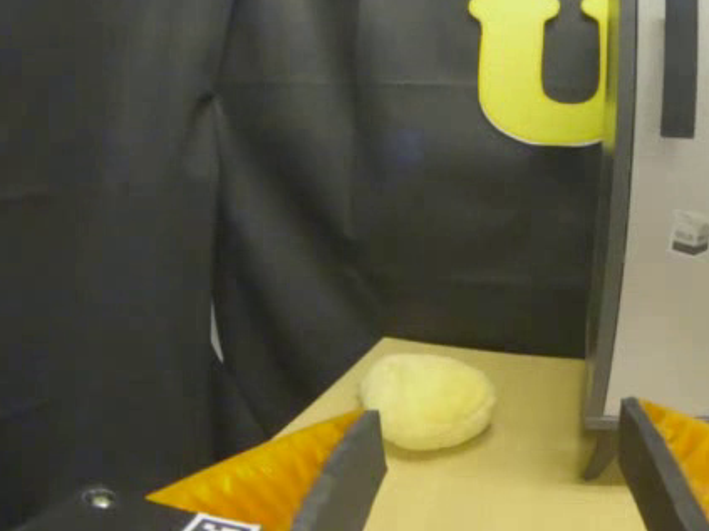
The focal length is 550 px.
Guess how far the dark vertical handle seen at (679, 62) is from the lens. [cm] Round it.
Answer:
The dark vertical handle seen at (679, 62) sits about 37 cm away.
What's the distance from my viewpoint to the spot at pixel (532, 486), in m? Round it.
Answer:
Maybe 0.66 m.
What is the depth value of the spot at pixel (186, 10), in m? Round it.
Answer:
Looks like 0.98 m.
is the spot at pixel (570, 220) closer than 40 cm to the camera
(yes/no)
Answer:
no
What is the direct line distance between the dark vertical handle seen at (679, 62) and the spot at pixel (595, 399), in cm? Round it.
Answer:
About 43 cm apart.
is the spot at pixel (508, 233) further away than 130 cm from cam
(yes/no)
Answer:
no
